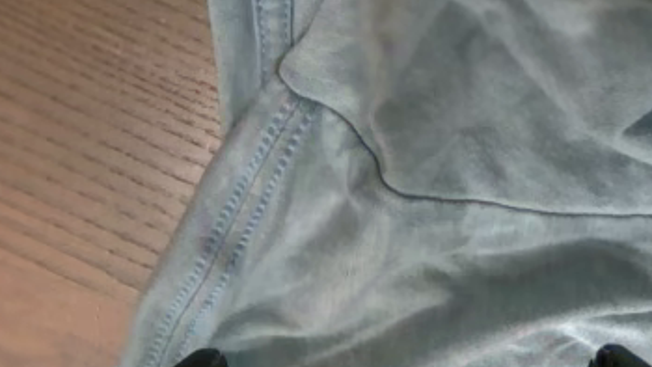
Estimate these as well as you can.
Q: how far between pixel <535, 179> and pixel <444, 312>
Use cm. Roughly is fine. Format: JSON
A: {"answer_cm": 5}
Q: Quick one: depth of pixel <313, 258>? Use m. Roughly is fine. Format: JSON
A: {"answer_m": 0.18}
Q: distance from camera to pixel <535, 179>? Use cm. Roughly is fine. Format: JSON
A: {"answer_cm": 15}
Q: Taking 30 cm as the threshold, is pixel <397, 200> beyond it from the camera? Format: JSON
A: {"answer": false}
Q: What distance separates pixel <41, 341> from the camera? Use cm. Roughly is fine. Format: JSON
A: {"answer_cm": 21}
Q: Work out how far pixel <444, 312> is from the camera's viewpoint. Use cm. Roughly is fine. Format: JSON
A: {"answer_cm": 18}
